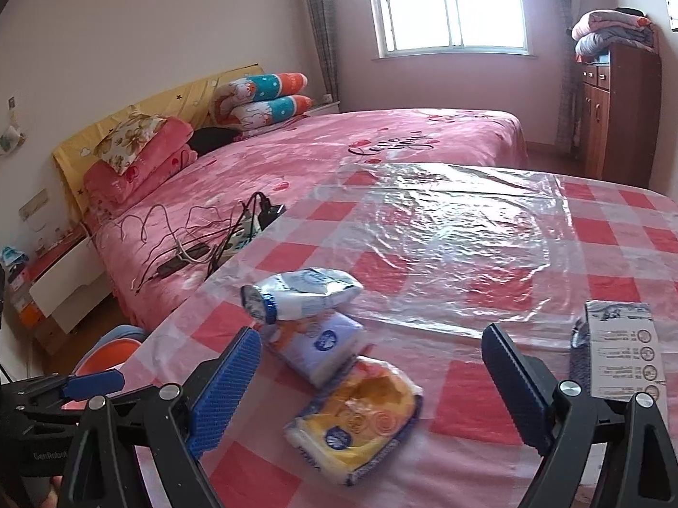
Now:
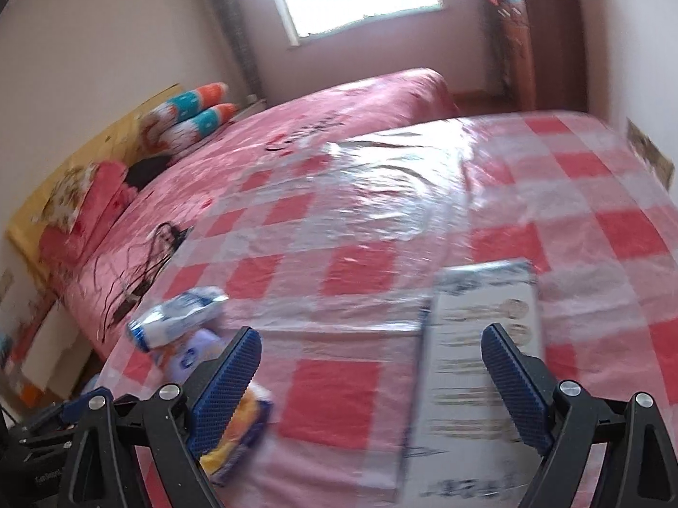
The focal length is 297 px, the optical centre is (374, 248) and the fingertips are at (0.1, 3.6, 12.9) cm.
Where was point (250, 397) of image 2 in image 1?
[406, 391]
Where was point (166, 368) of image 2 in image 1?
[285, 345]
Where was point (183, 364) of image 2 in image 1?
[318, 346]
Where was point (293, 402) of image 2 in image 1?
[448, 400]
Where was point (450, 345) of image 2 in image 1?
[606, 357]
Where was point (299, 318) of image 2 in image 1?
[444, 321]
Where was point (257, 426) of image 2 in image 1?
[411, 421]
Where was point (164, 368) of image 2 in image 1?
[281, 346]
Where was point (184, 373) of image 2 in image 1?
[318, 355]
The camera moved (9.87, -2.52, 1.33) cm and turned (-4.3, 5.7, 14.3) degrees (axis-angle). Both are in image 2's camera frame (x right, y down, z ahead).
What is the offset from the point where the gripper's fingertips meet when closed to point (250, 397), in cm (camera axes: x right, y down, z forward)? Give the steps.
Match in image 1: (406, 391)
Lens distortion: too large to triangulate
Depth ≈ 15.5 cm
Right of the camera ≈ -7.6 cm
Down from the camera ≈ 9.2 cm
Offset = (right, down, depth) - fingertips = (-7.6, 9.2, 15.5) - (0.1, 3.6, 12.9) = (-7.7, 5.6, 2.6) cm
Between the fingers? no
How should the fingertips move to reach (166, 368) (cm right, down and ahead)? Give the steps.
Match in image 1: (285, 345)
Lens distortion: too large to triangulate
Depth ≈ 17.2 cm
Right of the camera ≈ -16.0 cm
Down from the camera ≈ 9.2 cm
Offset = (right, down, depth) - fingertips = (-16.0, 9.2, 17.2) - (0.1, 3.6, 12.9) = (-16.1, 5.6, 4.3) cm
Between the fingers? no
